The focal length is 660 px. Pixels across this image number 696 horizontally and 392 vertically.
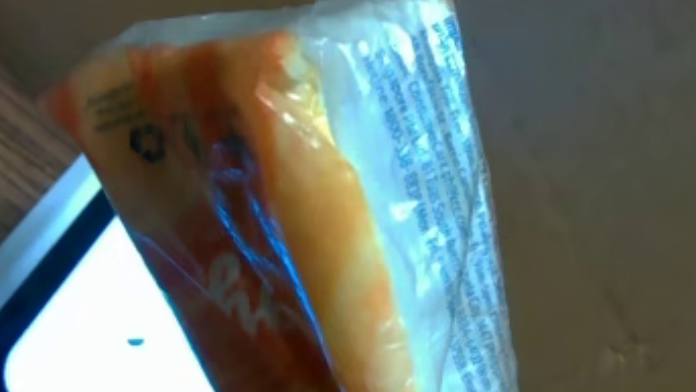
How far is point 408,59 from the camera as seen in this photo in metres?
0.07

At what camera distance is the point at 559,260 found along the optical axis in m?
0.23

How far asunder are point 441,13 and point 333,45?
0.02 metres

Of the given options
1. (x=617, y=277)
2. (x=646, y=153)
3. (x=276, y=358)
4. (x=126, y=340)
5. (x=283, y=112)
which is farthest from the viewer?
(x=617, y=277)

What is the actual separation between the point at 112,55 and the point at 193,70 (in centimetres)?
1.4

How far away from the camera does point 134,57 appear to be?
7.5 centimetres

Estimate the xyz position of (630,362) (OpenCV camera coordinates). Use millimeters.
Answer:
(109, 65, 240)

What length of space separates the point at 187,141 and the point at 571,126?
0.523 ft

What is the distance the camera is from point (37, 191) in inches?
9.45

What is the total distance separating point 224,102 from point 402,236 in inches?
0.90

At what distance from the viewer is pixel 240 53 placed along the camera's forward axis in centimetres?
6.5

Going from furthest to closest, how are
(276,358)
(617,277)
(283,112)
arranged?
(617,277), (276,358), (283,112)

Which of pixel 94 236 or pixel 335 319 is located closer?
pixel 335 319

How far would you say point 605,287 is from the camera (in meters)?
0.23

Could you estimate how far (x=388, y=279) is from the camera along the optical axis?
6.9cm

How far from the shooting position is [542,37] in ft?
0.64

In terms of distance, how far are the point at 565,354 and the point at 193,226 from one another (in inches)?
8.13

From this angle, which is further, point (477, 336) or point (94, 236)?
point (94, 236)

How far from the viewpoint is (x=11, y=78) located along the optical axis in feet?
0.84

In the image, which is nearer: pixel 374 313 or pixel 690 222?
pixel 374 313

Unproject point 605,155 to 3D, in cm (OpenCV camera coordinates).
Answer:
(8.4, -1.3, 20.6)

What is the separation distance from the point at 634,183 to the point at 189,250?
0.550ft

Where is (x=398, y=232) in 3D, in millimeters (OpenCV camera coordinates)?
(6, 4, 71)
